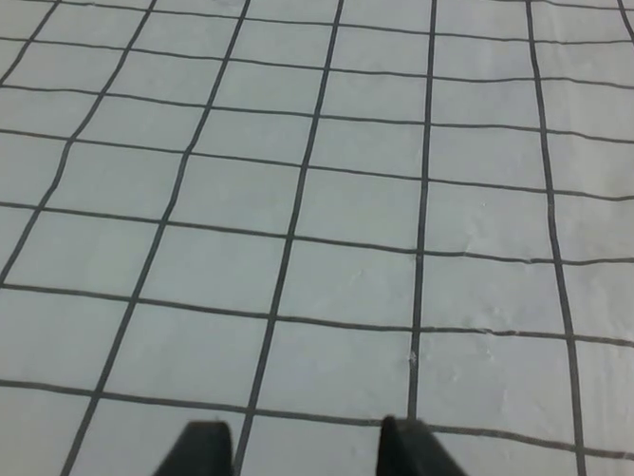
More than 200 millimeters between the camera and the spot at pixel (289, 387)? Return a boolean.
True
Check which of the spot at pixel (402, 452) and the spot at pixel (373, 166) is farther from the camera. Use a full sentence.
In this photo, of the spot at pixel (402, 452) and the spot at pixel (373, 166), the more distant one is the spot at pixel (373, 166).
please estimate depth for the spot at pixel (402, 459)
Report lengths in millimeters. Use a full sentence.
In this image, the depth of the spot at pixel (402, 459) is roughly 102 millimeters.
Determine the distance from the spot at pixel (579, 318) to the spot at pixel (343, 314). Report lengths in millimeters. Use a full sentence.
The straight-line distance between the spot at pixel (579, 318) and the spot at pixel (343, 314) is 78 millimeters.
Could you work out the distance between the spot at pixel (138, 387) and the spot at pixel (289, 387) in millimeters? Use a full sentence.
The estimated distance from the spot at pixel (289, 387) to the spot at pixel (138, 387) is 46 millimeters.
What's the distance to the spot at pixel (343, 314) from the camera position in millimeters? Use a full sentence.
The z-distance from the camera to the spot at pixel (343, 314) is 286 millimeters.
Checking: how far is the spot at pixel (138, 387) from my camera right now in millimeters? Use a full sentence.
The image puts the spot at pixel (138, 387) at a depth of 258 millimeters.
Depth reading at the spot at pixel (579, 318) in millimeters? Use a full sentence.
The distance between the lens and the spot at pixel (579, 318) is 290 millimeters.
